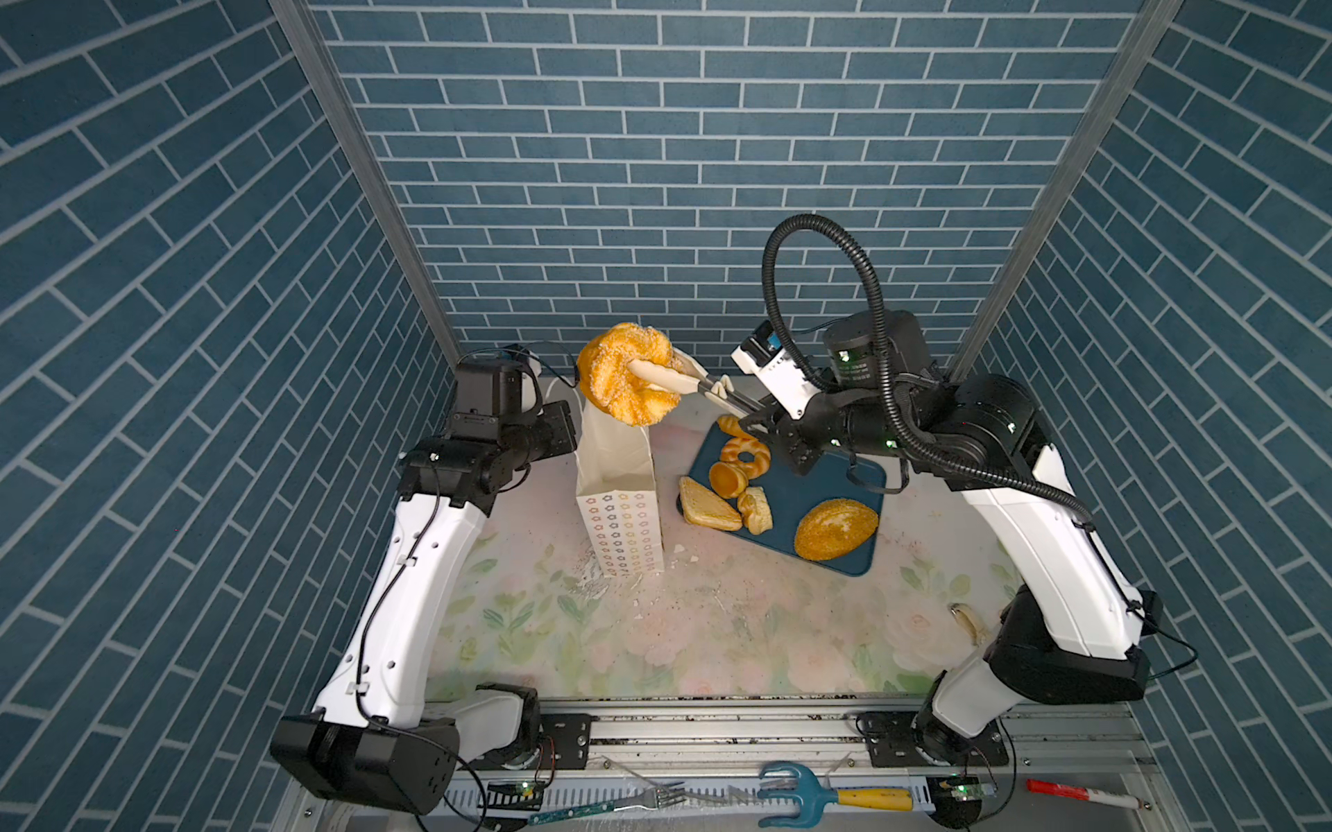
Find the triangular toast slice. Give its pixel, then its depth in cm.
(701, 507), 94.8 cm
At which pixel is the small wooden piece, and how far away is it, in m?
(960, 611), 0.861 m
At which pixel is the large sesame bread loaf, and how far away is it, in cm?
(830, 529), 92.0 cm
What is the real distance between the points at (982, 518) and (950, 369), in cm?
97.4
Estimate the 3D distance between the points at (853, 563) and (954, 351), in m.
0.627
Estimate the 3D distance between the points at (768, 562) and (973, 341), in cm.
71.7
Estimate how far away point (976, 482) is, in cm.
38.1
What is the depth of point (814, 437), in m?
0.487
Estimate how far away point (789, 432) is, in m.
0.493
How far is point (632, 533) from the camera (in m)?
0.793
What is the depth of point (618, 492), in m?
0.724
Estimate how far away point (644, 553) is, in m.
0.847
